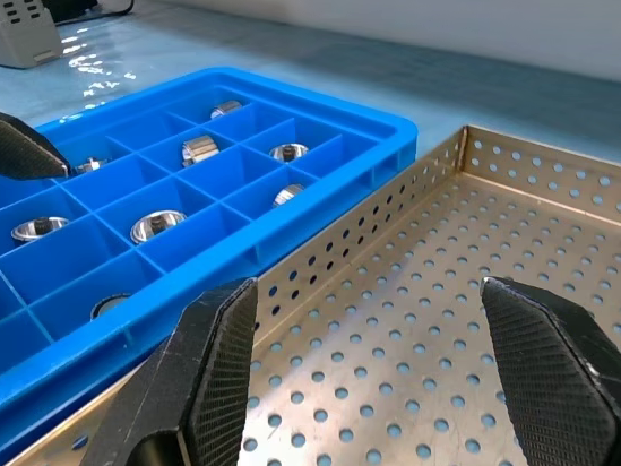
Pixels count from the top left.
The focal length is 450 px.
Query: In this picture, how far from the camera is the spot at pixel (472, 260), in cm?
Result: About 27.6 centimetres from the camera.
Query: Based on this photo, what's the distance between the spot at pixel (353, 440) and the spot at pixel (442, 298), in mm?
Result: 100 millimetres or so.
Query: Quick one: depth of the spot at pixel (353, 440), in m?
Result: Its depth is about 0.190 metres.
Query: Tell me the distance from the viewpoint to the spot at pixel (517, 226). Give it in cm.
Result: The spot at pixel (517, 226) sits about 30.0 centimetres away.
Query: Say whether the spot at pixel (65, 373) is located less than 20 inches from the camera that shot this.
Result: yes
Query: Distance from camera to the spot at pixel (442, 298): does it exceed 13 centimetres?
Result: yes
